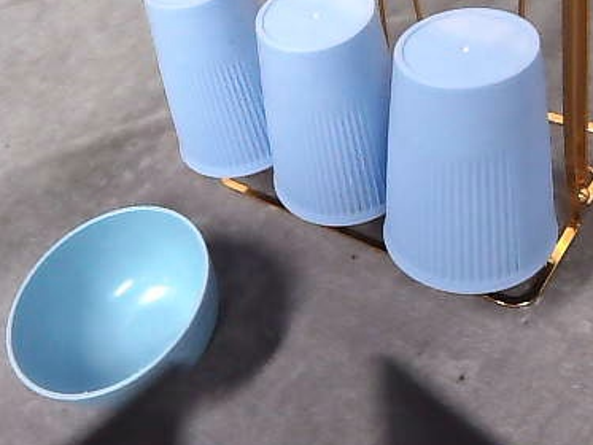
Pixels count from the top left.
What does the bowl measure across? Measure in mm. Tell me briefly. 116 mm wide.
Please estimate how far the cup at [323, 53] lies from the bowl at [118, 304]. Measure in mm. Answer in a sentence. It's about 208 mm.
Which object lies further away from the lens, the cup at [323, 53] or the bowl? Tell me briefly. The bowl.
